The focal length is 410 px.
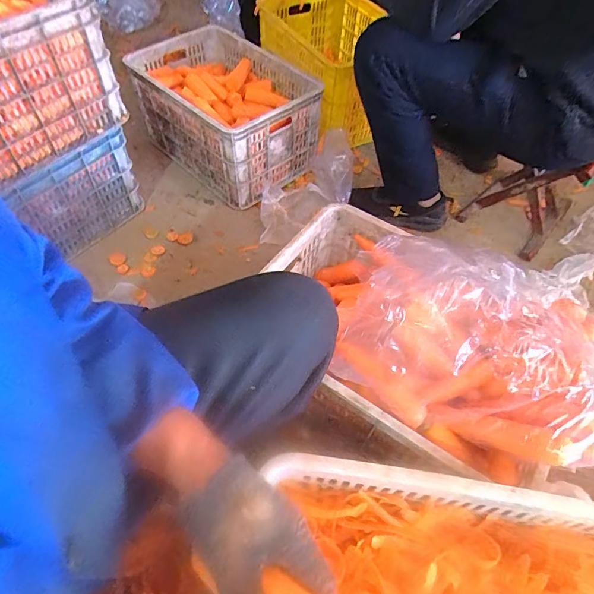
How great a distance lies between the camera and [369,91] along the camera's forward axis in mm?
934

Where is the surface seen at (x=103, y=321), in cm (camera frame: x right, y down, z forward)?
(-17.7, 2.3, 37.4)

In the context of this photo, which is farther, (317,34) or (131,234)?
(317,34)

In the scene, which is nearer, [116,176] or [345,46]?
[116,176]

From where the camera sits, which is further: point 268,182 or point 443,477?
point 268,182

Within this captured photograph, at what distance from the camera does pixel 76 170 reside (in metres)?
0.98

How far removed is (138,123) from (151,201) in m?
0.32

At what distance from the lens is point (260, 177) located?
3.921 ft

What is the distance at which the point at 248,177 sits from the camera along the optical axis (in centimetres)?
116.1

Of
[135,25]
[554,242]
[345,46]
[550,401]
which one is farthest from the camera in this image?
[135,25]

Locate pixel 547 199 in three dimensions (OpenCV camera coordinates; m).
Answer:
(0.778, -0.302, 1.272)

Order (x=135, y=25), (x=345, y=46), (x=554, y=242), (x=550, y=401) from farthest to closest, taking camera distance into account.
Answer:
(x=135, y=25) > (x=345, y=46) > (x=554, y=242) > (x=550, y=401)

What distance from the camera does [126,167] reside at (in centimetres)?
110.8

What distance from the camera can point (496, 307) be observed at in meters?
0.55

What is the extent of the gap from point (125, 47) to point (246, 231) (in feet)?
4.21

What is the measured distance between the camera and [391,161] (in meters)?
1.09

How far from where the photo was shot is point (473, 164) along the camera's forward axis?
1.38 metres

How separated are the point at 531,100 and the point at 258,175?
69.3 centimetres

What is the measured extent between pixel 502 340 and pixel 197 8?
2.28 m

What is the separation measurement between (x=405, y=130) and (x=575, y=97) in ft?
1.10

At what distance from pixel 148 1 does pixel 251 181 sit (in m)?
1.40

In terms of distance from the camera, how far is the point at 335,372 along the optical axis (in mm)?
611

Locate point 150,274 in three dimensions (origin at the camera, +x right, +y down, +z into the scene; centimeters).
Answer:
(-37.9, -5.8, 106.0)
